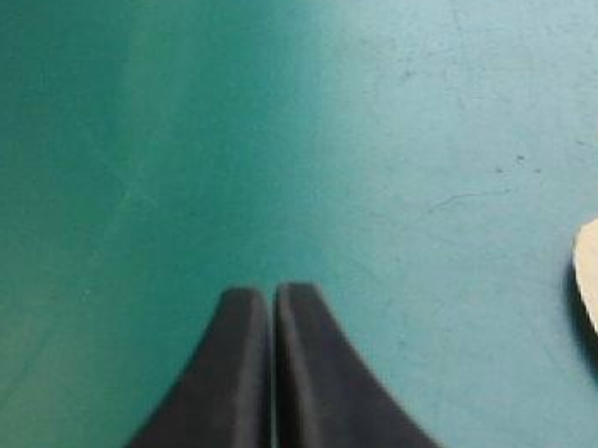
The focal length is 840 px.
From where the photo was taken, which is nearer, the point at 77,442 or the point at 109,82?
the point at 77,442

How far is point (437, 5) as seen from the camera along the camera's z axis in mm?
396

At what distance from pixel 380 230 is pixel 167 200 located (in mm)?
79

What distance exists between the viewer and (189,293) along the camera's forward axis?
0.284 meters

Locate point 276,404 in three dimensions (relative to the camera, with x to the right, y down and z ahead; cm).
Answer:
(-0.3, 2.1, 10.3)

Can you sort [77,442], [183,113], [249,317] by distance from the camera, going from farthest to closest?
[183,113]
[77,442]
[249,317]

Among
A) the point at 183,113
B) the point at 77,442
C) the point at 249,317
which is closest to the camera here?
the point at 249,317

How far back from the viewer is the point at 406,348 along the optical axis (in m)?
0.271

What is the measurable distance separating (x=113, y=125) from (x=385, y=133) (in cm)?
11.1

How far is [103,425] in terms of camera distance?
0.253 m

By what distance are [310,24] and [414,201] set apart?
0.390 feet

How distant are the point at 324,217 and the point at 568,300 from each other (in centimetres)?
8.5

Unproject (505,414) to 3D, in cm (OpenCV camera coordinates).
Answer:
(5.9, 5.5, 25.7)

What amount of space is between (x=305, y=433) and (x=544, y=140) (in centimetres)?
27.3

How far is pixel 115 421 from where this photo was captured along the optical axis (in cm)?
25.4

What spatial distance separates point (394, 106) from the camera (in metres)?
0.347

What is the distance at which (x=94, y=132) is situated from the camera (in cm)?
33.8

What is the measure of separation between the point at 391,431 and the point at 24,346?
0.212m

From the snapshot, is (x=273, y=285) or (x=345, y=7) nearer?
(x=273, y=285)

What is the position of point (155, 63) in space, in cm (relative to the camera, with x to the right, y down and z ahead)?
(-6.4, -7.1, 36.7)

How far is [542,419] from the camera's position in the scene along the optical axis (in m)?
0.256

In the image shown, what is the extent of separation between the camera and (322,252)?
295mm

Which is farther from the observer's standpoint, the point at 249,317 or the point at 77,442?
the point at 77,442
